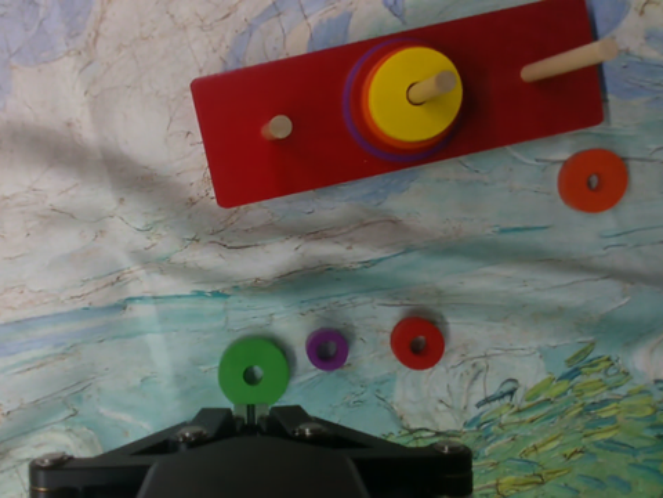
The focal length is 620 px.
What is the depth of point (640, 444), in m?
0.311
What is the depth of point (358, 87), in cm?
26.6
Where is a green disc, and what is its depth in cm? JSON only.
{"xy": [250, 353], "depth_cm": 29.4}
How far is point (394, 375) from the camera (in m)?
0.302
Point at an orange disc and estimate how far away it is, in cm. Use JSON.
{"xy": [594, 177], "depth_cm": 29.7}
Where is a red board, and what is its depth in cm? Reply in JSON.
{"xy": [514, 111], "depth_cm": 28.4}
